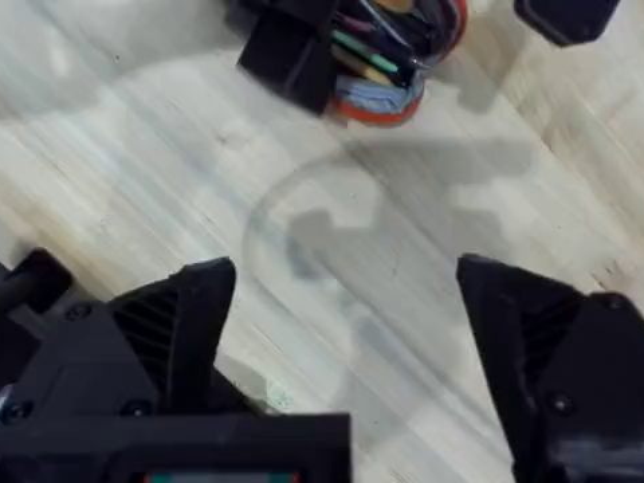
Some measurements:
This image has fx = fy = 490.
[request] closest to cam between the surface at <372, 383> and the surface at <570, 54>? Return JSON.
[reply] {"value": "surface at <570, 54>"}
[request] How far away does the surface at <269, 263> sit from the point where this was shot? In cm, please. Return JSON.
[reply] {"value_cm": 47.4}
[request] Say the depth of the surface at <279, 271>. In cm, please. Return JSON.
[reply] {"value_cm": 47.6}
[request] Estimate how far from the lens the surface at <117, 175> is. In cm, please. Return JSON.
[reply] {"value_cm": 46.2}
